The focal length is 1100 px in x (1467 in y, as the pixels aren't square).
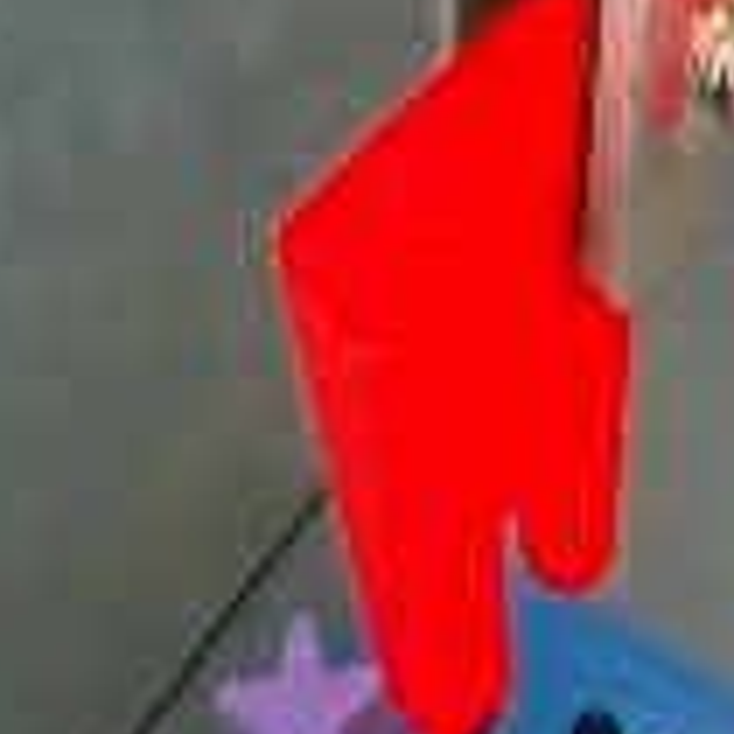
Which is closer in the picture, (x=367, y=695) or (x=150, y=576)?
(x=367, y=695)

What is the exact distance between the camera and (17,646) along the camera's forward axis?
42.8 centimetres

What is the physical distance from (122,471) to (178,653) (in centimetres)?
6.1

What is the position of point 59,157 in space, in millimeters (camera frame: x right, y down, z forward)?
(-120, -62, 448)

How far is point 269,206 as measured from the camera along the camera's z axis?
0.495 meters

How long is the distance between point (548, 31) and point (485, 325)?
0.094 ft

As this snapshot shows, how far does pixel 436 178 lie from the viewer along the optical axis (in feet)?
0.429

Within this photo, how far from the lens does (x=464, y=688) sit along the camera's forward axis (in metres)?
0.193

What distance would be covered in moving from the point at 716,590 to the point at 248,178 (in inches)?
9.62

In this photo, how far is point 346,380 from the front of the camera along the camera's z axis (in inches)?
5.17

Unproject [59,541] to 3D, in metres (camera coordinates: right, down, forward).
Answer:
(-0.117, 0.051, 0.438)

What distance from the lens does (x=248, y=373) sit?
484 millimetres

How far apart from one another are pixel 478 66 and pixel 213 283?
356mm

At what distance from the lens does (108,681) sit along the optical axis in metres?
0.444

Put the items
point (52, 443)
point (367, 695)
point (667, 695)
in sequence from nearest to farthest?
point (367, 695), point (667, 695), point (52, 443)

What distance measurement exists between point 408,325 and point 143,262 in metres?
0.347

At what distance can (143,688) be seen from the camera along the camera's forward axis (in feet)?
1.479

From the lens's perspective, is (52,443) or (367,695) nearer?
(367,695)

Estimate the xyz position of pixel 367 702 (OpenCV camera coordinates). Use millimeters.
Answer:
(1, 65, 286)

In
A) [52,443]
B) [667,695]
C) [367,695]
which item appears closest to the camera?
[367,695]

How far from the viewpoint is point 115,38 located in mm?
463

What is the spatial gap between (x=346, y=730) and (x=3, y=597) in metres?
0.193
